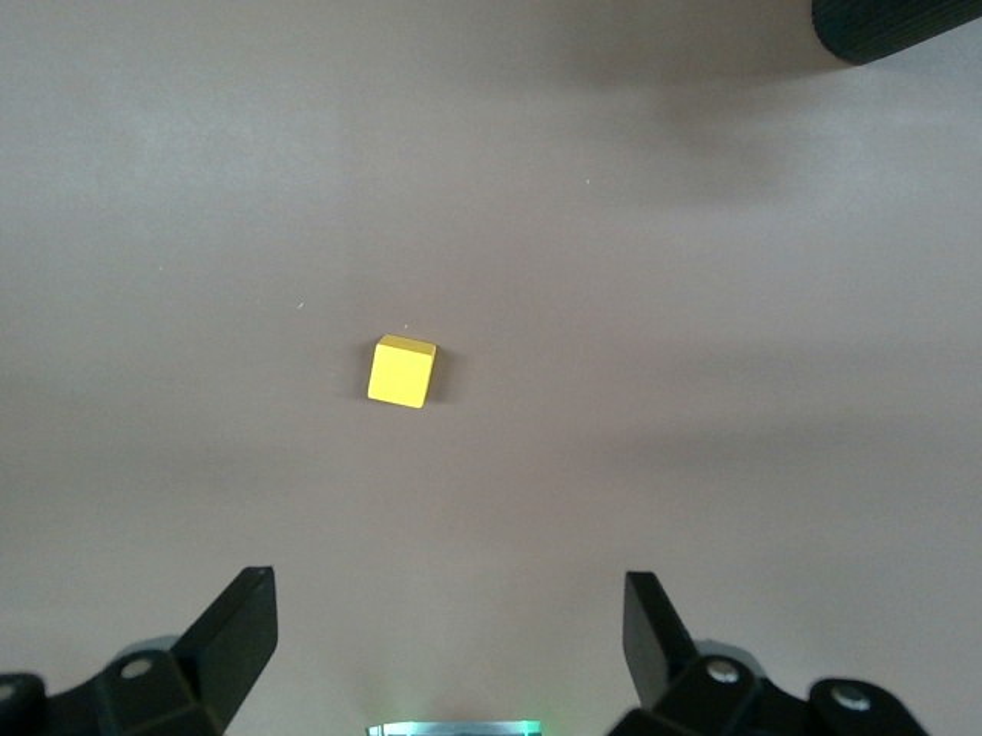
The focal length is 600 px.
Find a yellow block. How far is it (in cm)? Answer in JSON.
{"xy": [404, 361], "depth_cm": 51.4}
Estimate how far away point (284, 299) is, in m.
0.549
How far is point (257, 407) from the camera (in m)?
0.574
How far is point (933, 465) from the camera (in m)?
0.595
